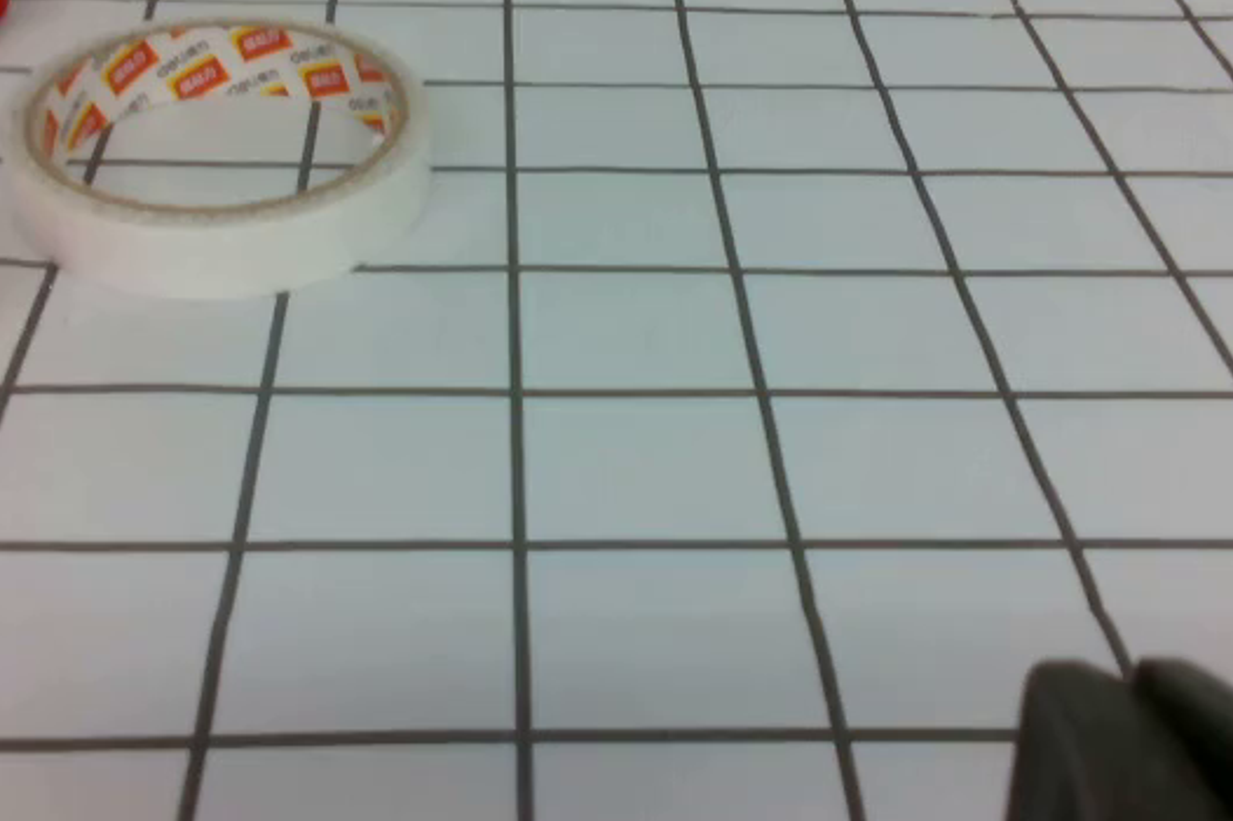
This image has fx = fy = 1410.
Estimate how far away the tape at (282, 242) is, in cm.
30.1
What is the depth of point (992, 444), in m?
0.277
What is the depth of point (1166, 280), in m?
0.320
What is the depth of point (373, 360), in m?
0.288
